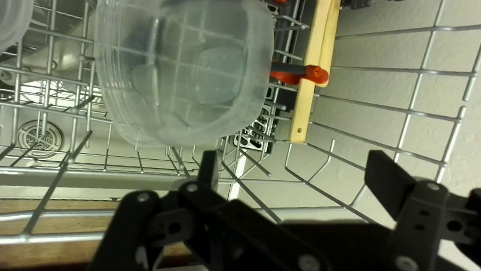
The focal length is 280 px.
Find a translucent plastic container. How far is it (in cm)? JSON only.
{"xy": [184, 50], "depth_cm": 23.2}
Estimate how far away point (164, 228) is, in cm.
11.2
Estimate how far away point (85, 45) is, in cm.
27.4
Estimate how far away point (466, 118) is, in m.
0.350
